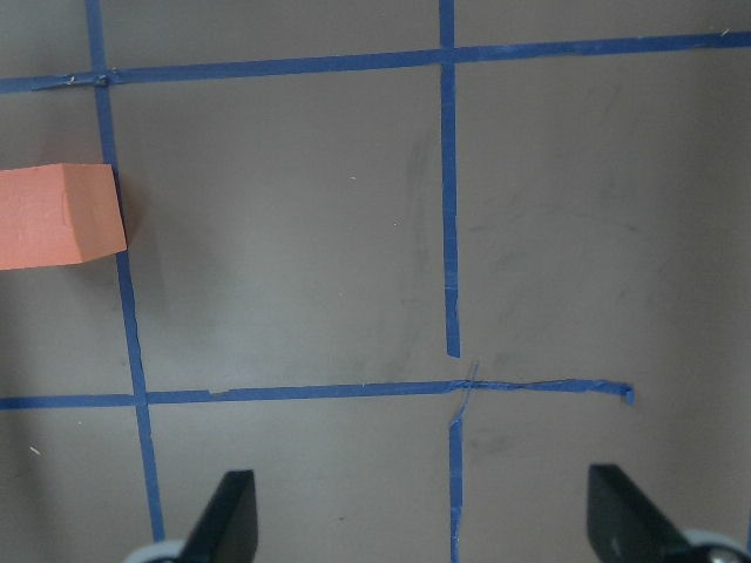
**Question:** How much farther forward along the gripper's pointing direction is the orange block than the fingertips? Roughly is fine.
**Answer:** 188 millimeters

**Question:** Operator check: the orange block left or right of TCP?
**Answer:** Left

**Question:** In the end effector frame, what up/down move lines me up with the orange block? Roughly is fine.
**Answer:** 86 millimeters up

